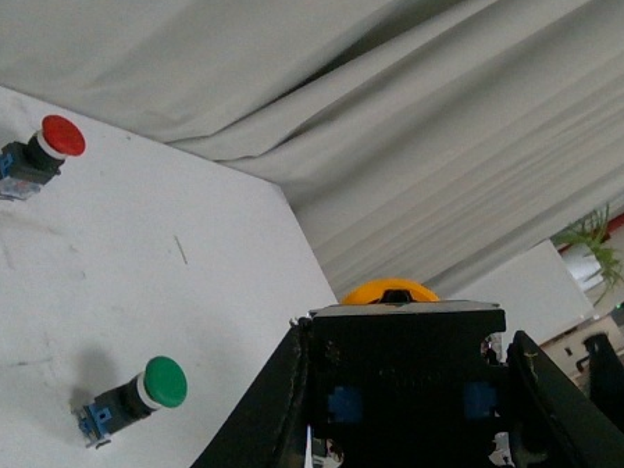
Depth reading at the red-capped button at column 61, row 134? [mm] 431
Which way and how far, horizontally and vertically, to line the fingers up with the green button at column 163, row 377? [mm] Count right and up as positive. [-139, -224]
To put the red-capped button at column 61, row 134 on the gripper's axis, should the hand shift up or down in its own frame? down
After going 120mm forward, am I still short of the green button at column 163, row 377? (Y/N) Y.
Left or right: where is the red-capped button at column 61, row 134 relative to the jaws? left
